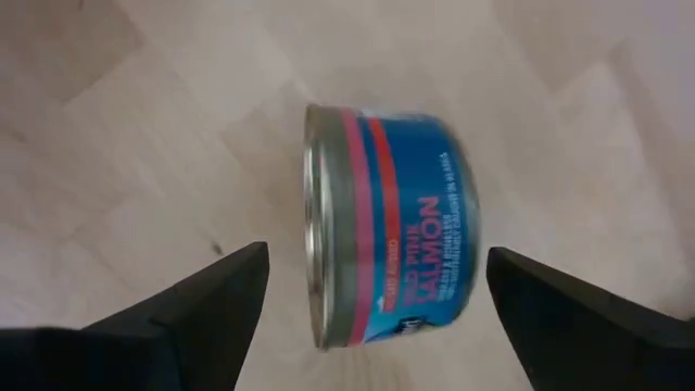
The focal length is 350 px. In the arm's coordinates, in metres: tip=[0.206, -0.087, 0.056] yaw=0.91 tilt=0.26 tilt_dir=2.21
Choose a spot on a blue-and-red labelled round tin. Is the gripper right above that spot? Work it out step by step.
Blue-and-red labelled round tin: pixel (392, 197)
Spot straight below the gripper: (383, 257)
Offset right in the image ≈ -0.002 m
Offset up in the image ≈ 0.022 m
Image right, in the arm's axes = (cos(yaw), sin(yaw)) = (cos(0.91), sin(0.91)) = (0.614, 0.790)
Image up, in the arm's axes = (-sin(yaw), cos(yaw)) = (-0.790, 0.614)
Move = offset right × image right + offset up × image up = -0.002 × (0.614, 0.790) + 0.022 × (-0.790, 0.614) = (-0.019, 0.012) m
Goal = tip + move = (0.206, -0.087) + (-0.019, 0.012) = (0.187, -0.075) m
Distance to move = √((-0.019)² + 0.012²) = 0.022 m
Lined up (within 0.02 m)? 0.022 ≥ 0.02, so no
